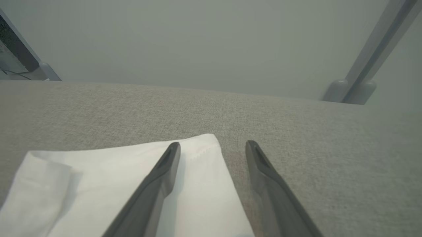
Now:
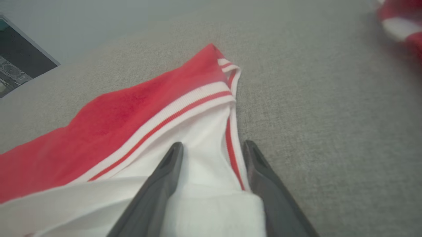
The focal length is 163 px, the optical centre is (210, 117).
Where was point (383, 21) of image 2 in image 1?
out of view
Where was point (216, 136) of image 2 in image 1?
moved
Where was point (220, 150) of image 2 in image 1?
moved
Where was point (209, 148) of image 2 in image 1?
moved
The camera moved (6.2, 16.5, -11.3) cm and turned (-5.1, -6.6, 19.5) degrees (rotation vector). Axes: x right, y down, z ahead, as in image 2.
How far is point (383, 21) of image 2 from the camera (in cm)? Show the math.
In image 1: out of view, so can't triangulate
Depth ≈ 9.7 cm
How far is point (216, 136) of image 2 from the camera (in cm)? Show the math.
In image 1: it moved, so can't triangulate
Depth ≈ 9.7 cm
